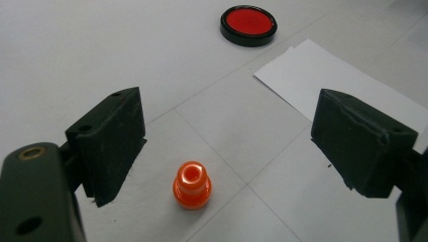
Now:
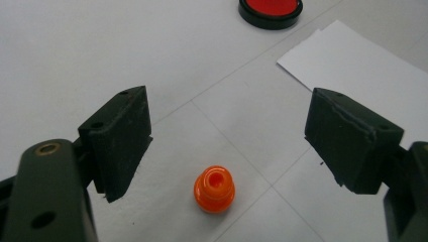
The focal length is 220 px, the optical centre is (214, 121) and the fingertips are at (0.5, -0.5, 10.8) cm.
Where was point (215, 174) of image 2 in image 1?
[190, 167]
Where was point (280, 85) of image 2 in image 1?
[256, 94]
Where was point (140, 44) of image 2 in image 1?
[129, 58]
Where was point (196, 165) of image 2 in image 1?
[176, 166]
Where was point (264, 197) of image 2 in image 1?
[240, 194]
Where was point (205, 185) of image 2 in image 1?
[181, 179]
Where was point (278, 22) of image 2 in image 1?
[254, 40]
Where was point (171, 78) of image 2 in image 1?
[156, 88]
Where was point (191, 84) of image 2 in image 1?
[174, 93]
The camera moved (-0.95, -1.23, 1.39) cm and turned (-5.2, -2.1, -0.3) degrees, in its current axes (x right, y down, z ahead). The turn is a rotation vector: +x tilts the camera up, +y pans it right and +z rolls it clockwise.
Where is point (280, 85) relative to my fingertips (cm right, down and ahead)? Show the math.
Match in image 1: (256, 94)
Lens distortion: small
With the camera's turn undone = (256, 94) rotated by (5.2, 2.1, 0.3) degrees = (265, 73)
Disparity in x = 265 − 280 = -15 px
Pixels from centre = 265 − 214 = 51 px
Depth = (focal length × move right − pixels from centre × move ahead) ÷ disparity = (220 × (-0.95) − 51 × 1.39) ÷ (-15) = (-209 − 70.89) ÷ (-15) = -279.89 ÷ (-15) = 18.7 cm
Right of the camera = (x − centre x) × depth ÷ focal length = (280 − 214) × 18.7 ÷ 220 = 5.6 cm
Down from the camera = (y − centre y) × depth ÷ focal length = (85 − 121) × 18.7 ÷ 220 = -3.1 cm
From the fingertips = (right, down, depth) − fingertips = (5.6, -3.1, 18.7) − (0.5, -0.5, 10.8) = (5.1, -2.6, 7.9) cm
Between the fingers? no
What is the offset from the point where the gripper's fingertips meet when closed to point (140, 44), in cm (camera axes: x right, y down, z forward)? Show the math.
Match in image 1: (129, 58)
Lens distortion: small
With the camera's turn undone = (129, 58) rotated by (5.2, 2.1, 0.3) degrees = (136, 36)
Disparity in y = 36 − 44 = -8 px, too small to triangulate
Estimated depth ≈ 21.0 cm
Right of the camera = (x − centre x) × depth ÷ focal length = (140 − 214) × 21.0 ÷ 220 = -7.1 cm
Down from the camera = (y − centre y) × depth ÷ focal length = (44 − 121) × 21.0 ÷ 220 = -7.3 cm
From the fingertips = (right, down, depth) − fingertips = (-7.1, -7.3, 21.0) − (0.5, -0.5, 10.8) = (-7.6, -6.8, 10.2) cm
Between the fingers? no
